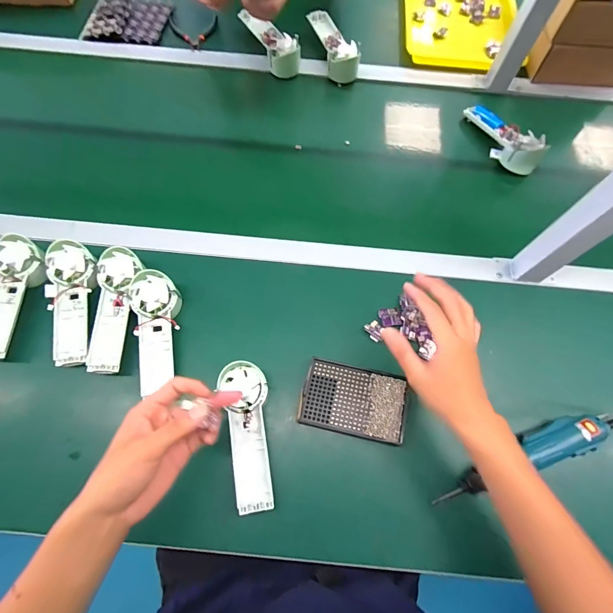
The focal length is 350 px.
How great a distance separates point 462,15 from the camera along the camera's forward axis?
2.594ft

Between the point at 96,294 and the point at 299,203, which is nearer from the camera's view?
the point at 96,294

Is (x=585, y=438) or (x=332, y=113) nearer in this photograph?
(x=585, y=438)

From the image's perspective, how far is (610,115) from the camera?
0.771 metres

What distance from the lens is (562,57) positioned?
670mm

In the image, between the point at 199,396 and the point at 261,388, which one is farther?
the point at 261,388

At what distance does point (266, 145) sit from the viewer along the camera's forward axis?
875 mm

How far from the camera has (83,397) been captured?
0.576 m

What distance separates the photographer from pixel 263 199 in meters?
0.970

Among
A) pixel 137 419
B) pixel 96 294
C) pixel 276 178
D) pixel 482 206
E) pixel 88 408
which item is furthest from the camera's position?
pixel 276 178

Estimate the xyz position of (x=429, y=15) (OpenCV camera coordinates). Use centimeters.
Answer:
(27.5, -64.9, 78.5)

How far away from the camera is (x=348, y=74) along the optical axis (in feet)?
2.300

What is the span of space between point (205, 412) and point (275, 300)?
23.3 centimetres

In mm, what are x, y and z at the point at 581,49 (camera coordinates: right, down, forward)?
(515, -481, 656)

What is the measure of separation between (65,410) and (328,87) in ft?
2.579

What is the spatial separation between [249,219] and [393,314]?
2.081 feet

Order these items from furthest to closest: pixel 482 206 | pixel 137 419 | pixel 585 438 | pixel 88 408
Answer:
1. pixel 482 206
2. pixel 88 408
3. pixel 585 438
4. pixel 137 419

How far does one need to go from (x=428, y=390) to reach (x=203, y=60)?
80.7 cm

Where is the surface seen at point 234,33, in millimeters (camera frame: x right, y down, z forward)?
(-159, -602, 779)

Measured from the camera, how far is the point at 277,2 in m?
0.561

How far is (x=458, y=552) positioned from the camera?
41.7 centimetres

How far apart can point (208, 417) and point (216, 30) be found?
83.3 centimetres

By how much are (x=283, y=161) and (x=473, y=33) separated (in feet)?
1.633
